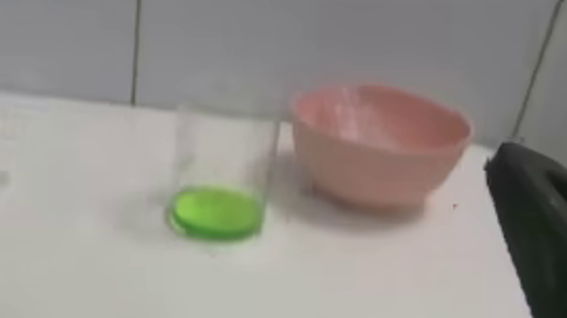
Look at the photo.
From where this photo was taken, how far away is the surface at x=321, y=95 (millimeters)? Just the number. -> 632
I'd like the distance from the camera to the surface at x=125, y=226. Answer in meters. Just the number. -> 0.503
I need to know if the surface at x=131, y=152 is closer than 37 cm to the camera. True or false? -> false
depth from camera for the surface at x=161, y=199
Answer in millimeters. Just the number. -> 549
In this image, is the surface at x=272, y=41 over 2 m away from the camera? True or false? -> false
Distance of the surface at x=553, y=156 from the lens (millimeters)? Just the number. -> 765
